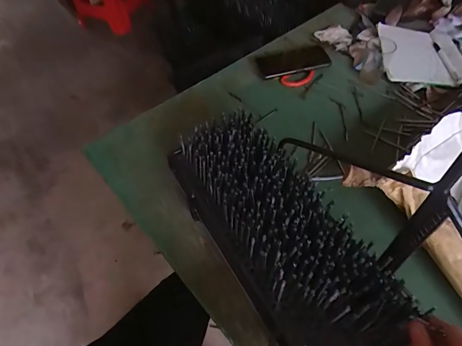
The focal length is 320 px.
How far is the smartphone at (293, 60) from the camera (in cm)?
72.8
